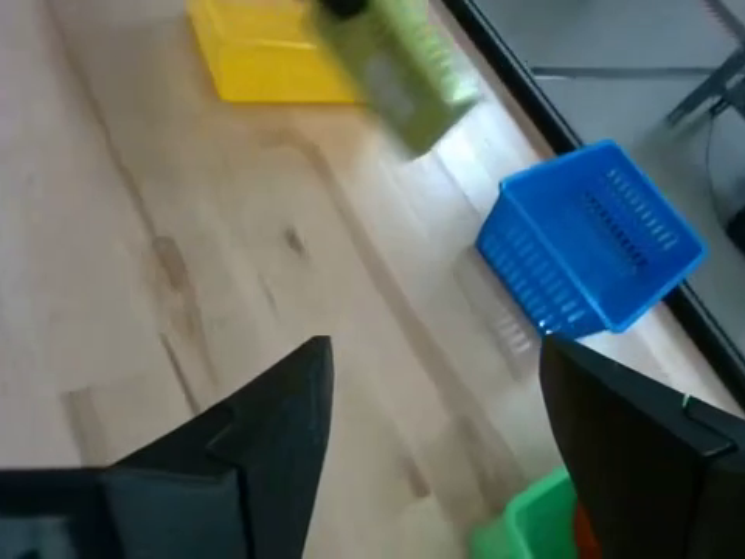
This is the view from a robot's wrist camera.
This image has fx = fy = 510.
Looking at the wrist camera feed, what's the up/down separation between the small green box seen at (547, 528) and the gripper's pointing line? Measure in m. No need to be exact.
Down 0.16 metres
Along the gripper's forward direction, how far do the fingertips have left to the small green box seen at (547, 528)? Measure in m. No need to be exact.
0.10 metres
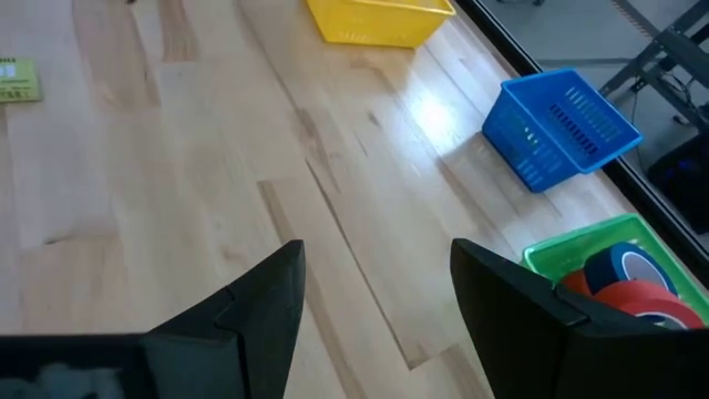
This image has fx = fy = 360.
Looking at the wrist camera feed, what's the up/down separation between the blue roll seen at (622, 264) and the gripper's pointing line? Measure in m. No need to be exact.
Down 0.08 metres
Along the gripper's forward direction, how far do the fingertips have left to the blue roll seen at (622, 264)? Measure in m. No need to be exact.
0.13 metres
